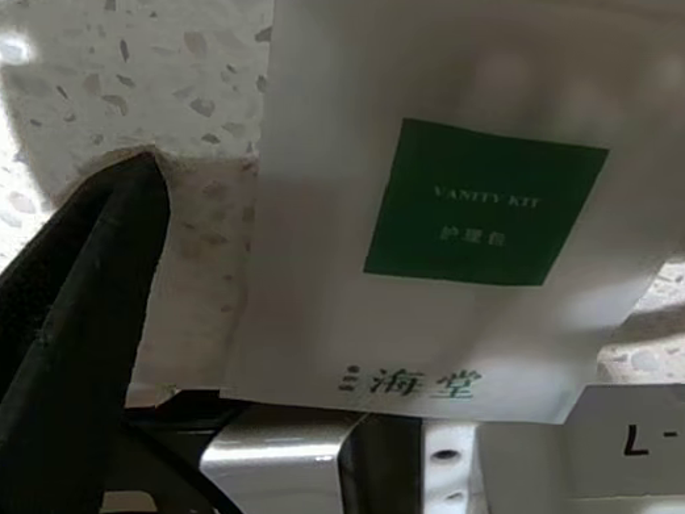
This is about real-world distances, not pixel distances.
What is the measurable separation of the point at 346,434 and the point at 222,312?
169 mm

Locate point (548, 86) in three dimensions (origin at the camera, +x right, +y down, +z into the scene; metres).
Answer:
(0.028, -0.023, 0.115)

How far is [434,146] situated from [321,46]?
2.3 centimetres

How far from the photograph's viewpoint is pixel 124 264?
4.65 inches

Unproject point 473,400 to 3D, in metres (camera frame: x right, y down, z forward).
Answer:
(0.026, 0.028, 0.170)

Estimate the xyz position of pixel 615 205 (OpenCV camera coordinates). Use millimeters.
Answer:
(42, -8, 131)

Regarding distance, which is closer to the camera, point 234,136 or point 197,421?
point 234,136

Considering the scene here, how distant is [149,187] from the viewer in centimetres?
12.5

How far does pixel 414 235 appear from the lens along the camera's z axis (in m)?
0.137

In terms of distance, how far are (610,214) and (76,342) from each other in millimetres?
81

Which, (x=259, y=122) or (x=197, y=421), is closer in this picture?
(x=259, y=122)

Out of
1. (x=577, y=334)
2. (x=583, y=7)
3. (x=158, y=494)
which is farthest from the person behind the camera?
(x=158, y=494)

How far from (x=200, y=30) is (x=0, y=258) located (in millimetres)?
58

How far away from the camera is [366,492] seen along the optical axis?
13.56 inches

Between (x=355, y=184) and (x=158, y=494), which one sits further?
(x=158, y=494)

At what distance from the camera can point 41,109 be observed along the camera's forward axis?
12.2 cm

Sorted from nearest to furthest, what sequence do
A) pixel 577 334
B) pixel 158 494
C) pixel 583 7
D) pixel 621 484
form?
pixel 583 7, pixel 577 334, pixel 621 484, pixel 158 494

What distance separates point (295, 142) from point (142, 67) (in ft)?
0.076

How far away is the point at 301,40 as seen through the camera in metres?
0.112

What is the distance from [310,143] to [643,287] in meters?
0.064

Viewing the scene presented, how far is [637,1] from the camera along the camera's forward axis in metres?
0.106

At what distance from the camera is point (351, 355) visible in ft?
0.528

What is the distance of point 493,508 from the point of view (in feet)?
0.947
